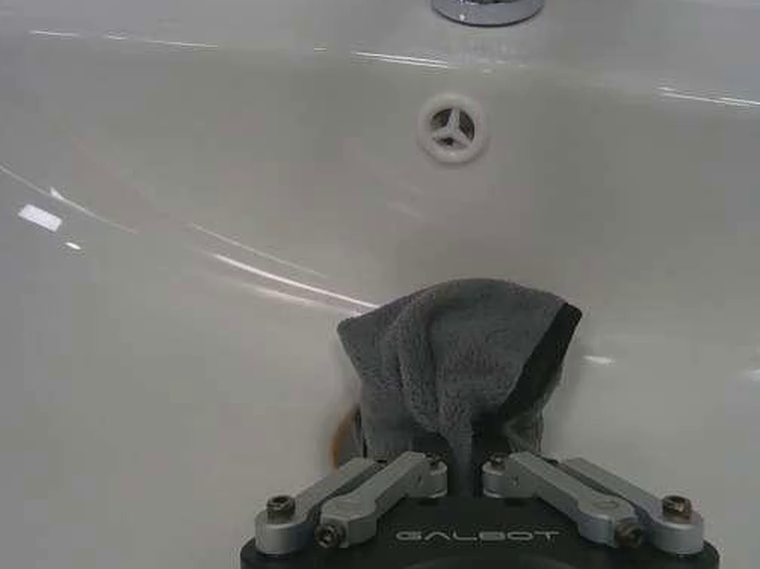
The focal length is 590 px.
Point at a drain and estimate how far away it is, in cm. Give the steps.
Position in the image: (454, 133)
Edges: (452, 94), (452, 163)
Apparent size = 163 - 94 = 69 px
Actual size ~ 2.6 cm
Depth = focal length * actual size / apparent size = 590 * 2.6 / 69 = 22.2 cm
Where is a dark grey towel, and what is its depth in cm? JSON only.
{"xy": [457, 359], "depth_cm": 18.8}
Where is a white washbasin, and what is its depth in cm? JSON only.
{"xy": [191, 116], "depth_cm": 25.2}
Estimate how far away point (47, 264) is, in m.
0.275
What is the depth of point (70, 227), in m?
0.276
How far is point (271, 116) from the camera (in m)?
0.245
